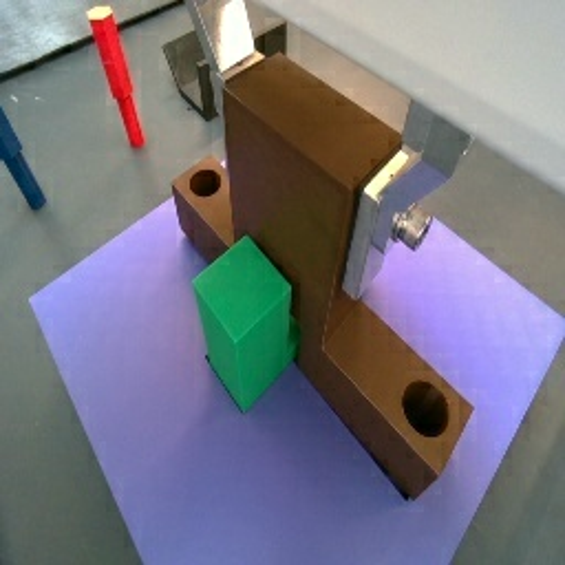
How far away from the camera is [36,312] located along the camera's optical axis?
0.205 m

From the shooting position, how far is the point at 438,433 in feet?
0.509

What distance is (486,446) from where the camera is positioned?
167 millimetres

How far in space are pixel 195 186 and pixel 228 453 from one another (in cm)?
13.0

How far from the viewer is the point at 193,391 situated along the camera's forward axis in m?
0.181

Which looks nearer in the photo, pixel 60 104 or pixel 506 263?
pixel 506 263

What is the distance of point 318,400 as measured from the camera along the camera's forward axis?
17.9 cm

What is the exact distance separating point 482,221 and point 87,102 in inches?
17.45

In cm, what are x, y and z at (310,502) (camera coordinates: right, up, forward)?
(1.6, -7.4, 15.6)

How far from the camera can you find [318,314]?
15.6 centimetres

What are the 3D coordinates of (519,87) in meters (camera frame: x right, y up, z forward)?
(0.038, 0.023, 0.054)

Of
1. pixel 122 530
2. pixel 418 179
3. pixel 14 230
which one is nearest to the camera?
pixel 418 179

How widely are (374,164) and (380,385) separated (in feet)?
0.263

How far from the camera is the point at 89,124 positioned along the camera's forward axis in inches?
15.32

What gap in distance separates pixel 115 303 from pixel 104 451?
6.8 cm

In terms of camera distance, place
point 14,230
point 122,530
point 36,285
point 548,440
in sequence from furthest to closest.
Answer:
point 14,230
point 36,285
point 548,440
point 122,530

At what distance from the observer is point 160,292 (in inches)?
8.31

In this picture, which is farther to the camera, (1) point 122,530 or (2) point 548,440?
(2) point 548,440

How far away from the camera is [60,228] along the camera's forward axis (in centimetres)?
31.4

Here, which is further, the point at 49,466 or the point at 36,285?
the point at 36,285

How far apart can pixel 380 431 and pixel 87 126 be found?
0.394m

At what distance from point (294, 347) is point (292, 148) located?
8.4 centimetres

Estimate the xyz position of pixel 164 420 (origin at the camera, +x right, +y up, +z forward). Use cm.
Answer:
(-5.6, -5.1, 17.4)
